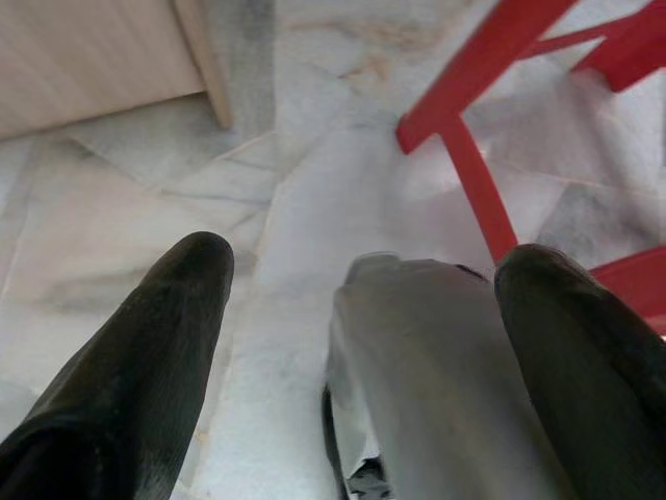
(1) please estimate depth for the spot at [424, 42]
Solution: Estimated at 617 millimeters.
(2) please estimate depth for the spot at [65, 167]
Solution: Estimated at 546 millimeters.
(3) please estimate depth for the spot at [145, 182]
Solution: Estimated at 549 millimeters.
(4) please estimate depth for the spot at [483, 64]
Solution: Estimated at 385 millimeters.
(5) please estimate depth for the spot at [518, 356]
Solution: Estimated at 89 millimeters.
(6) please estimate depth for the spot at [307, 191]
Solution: Estimated at 561 millimeters.
